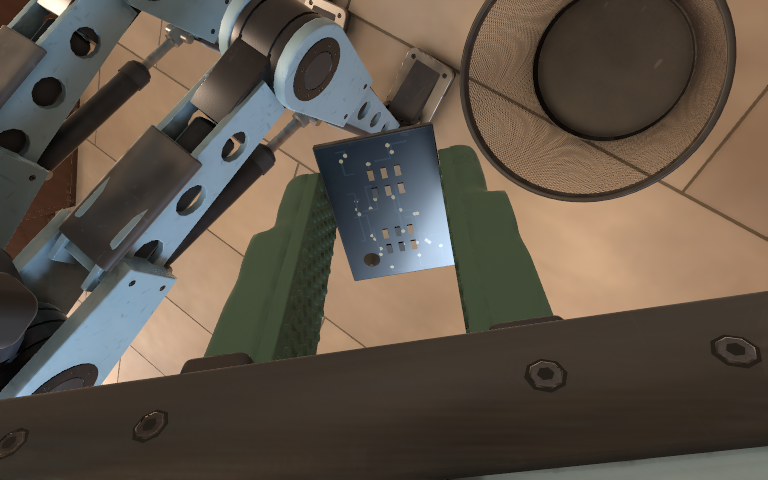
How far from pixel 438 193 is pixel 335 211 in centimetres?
3.2

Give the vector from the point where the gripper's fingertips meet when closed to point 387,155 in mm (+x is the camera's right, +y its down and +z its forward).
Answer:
(1, -9, -8)

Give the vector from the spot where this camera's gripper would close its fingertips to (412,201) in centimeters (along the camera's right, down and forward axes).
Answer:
(0.8, 0.4, 0.0)

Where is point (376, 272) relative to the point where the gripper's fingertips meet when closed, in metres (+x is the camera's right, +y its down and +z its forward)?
(-0.003, 0.026, 0.016)

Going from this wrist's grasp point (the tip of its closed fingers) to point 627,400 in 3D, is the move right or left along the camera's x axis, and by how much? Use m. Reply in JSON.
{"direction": "right", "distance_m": 0.026}

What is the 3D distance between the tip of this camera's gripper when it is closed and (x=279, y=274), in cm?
5.4

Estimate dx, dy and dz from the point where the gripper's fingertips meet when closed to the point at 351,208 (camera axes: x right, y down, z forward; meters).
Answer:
(-0.010, 0.006, 0.002)

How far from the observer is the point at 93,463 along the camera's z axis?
0.062 meters

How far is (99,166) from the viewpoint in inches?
56.47

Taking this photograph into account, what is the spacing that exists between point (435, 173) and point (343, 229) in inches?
1.35

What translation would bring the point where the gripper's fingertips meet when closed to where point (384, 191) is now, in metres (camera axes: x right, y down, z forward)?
(0.000, 0.001, -0.002)

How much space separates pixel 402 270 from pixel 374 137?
0.157ft

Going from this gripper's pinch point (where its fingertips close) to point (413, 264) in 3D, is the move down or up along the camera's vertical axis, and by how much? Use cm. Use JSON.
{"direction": "down", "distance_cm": 2.4}

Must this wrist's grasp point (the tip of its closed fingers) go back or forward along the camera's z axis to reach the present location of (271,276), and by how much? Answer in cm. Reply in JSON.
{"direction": "back", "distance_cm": 4.4}

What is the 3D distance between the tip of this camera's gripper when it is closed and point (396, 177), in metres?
0.006

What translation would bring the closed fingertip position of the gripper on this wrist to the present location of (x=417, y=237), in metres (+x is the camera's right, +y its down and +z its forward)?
(0.010, 0.015, 0.008)

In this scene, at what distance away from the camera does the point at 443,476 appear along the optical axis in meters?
0.052

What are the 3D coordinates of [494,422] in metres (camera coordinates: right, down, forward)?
(0.012, 0.020, 0.055)

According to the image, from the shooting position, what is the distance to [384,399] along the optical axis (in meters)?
0.060

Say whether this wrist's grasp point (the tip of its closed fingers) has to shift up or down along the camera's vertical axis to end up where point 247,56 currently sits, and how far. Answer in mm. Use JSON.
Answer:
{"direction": "up", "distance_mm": 154}
